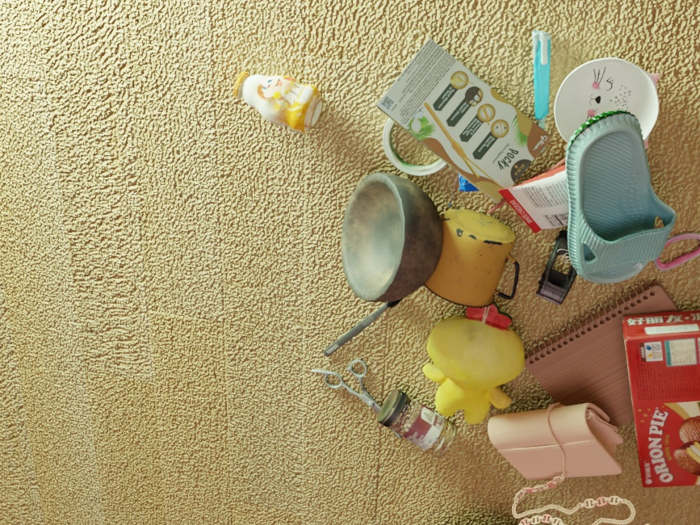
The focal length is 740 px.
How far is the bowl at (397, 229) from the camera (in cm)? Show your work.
Edges: (388, 173), (388, 301)
Actual span across the line of sight ≈ 16.2 cm
Span in pixels = 301 - 173 = 128 px
Depth = focal length * actual span / span in pixels = 740 * 16.2 / 128 = 93.7 cm
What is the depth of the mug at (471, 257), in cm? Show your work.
Edges: (471, 210), (471, 307)
Actual span across the line of sight ≈ 12.2 cm
Span in pixels = 307 - 210 = 97 px
Depth = focal length * actual span / span in pixels = 740 * 12.2 / 97 = 93.1 cm
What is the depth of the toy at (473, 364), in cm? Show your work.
Edges: (473, 307), (473, 424)
Actual span across the line of sight ≈ 16.1 cm
Span in pixels = 424 - 307 = 117 px
Depth = focal length * actual span / span in pixels = 740 * 16.1 / 117 = 101.8 cm
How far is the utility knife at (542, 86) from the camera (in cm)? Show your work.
Edges: (541, 31), (541, 127)
Actual span across the line of sight ≈ 11.6 cm
Span in pixels = 127 - 31 = 96 px
Depth = focal length * actual span / span in pixels = 740 * 11.6 / 96 = 89.4 cm
